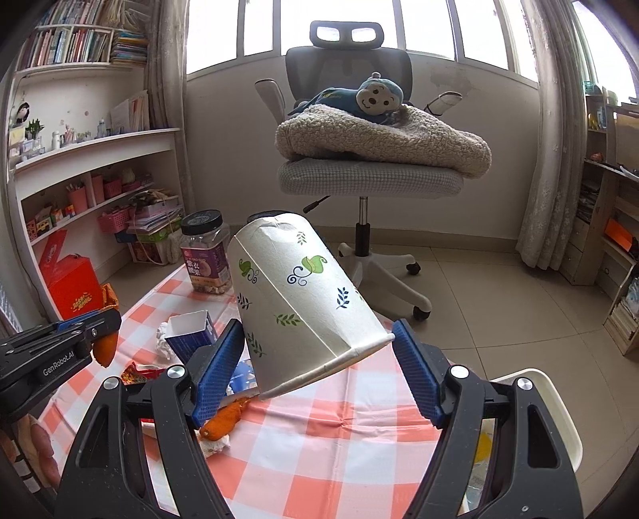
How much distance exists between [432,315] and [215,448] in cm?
79.1

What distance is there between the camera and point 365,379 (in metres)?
0.314

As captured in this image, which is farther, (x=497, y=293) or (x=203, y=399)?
(x=497, y=293)

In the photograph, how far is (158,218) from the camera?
1.101 metres

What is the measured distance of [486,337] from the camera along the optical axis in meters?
0.667

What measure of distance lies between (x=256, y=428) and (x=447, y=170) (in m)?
0.626

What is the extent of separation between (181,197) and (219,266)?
3.506 feet

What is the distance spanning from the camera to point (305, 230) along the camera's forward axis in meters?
0.126

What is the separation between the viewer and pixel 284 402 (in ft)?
0.935

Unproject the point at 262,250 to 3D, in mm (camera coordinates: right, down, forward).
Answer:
(-27, -5, 113)

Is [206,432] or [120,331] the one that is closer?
[206,432]

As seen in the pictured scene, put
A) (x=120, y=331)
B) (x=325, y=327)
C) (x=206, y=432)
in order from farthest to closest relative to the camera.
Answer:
(x=120, y=331)
(x=206, y=432)
(x=325, y=327)

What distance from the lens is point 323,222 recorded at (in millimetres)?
1371

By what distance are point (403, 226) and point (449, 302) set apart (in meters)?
0.554

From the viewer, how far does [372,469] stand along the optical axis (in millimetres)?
194

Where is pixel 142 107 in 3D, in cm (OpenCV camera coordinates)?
(-104.2, -90.1, 94.8)

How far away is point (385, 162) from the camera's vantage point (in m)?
0.510

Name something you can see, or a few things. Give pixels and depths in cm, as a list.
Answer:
- fleece blanket (383, 140): 47.2 cm
- office chair (369, 177): 48.2 cm
